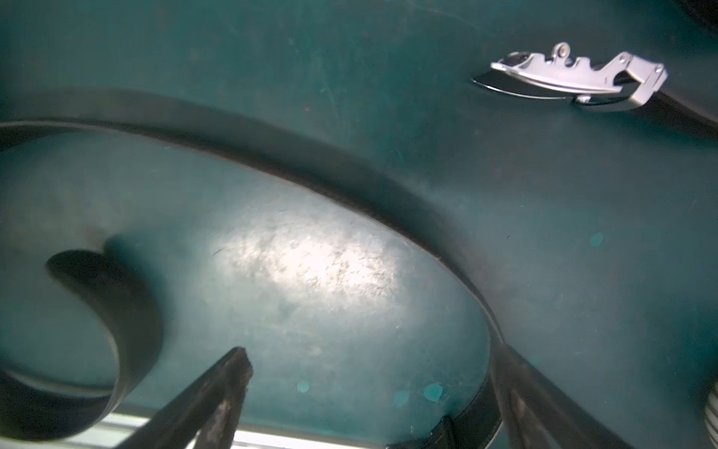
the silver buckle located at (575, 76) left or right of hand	right
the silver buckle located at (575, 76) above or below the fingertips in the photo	above
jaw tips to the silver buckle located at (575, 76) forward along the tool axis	77 millimeters
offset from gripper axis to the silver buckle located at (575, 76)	right by 102 millimeters, then up by 92 millimeters
